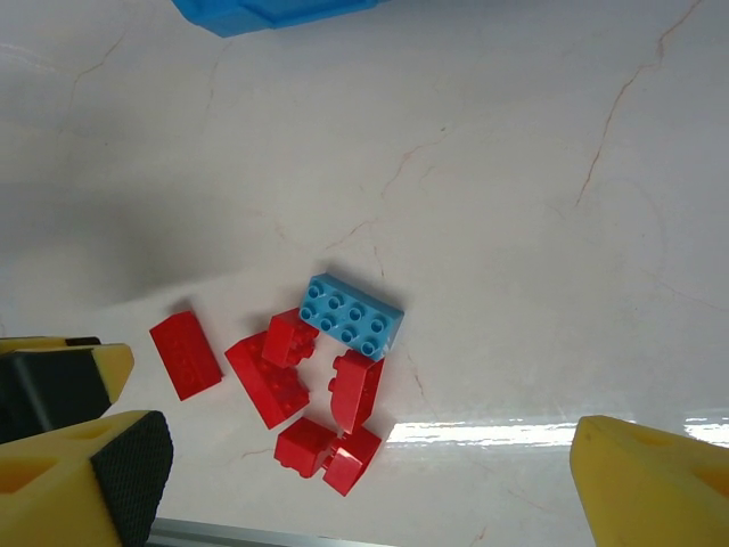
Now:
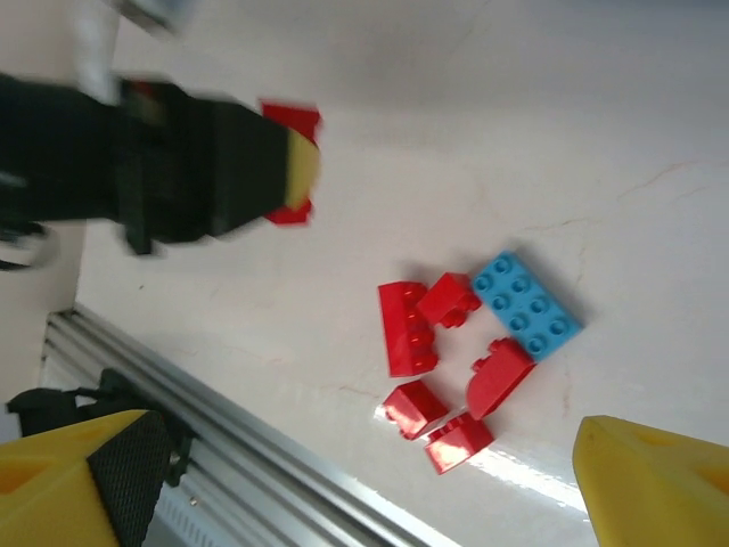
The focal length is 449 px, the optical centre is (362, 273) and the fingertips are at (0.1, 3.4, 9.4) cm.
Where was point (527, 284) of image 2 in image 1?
[341, 298]
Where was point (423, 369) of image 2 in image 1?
[295, 409]
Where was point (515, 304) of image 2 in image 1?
[339, 319]
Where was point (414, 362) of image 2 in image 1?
[283, 407]
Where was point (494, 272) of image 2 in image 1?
[312, 299]
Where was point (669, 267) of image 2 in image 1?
[440, 238]
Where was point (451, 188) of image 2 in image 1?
[254, 237]
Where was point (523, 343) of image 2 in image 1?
[359, 350]
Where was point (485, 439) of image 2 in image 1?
[373, 443]
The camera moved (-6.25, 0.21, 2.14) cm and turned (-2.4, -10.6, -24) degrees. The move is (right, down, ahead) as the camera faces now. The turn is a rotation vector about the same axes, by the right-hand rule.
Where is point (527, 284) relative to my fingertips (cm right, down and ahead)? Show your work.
In image 1: (341, 298)
Lens distortion: small
Without the rotation = (341, 298) rotated by (2.4, 10.6, 24) degrees = (417, 286)
Shift in x = 417 - 527 = -110 px
Pixels from centre = 417 - 362 = 55 px
Depth = (focal length × move right - pixels from centre × move ahead) / shift = (449 × (-6.25) - 55 × 2.14) / (-110) = (-2806.25 - 117.7) / (-110) = -2923.95 / (-110) = 26.6 cm
Right of the camera = (x - centre x) × depth / focal length = (527 - 362) × 26.6 / 449 = 9.8 cm
Down from the camera = (y - centre y) × depth / focal length = (284 - 273) × 26.6 / 449 = 0.7 cm
From the fingertips = (right, down, depth) - fingertips = (9.8, 0.7, 26.6) - (0.1, 3.4, 9.4) = (9.7, -2.7, 17.2) cm
Between the fingers? no
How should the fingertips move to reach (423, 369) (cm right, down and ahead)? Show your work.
In image 1: (295, 409)
Lens distortion: small
Without the rotation = (295, 409) rotated by (2.4, 10.6, 24) degrees = (332, 366)
Shift in x = 332 - 423 = -91 px
Pixels from centre = 332 - 362 = -30 px
Depth = (focal length × move right - pixels from centre × move ahead) / shift = (449 × (-6.25) - (-30) × 2.14) / (-91) = (-2806.25 - (-64.2)) / (-91) = -2742.05 / (-91) = 30.1 cm
Right of the camera = (x - centre x) × depth / focal length = (423 - 362) × 30.1 / 449 = 4.1 cm
Down from the camera = (y - centre y) × depth / focal length = (369 - 273) × 30.1 / 449 = 6.4 cm
From the fingertips = (right, down, depth) - fingertips = (4.1, 6.4, 30.1) - (0.1, 3.4, 9.4) = (4.0, 3.0, 20.7) cm
Between the fingers? no
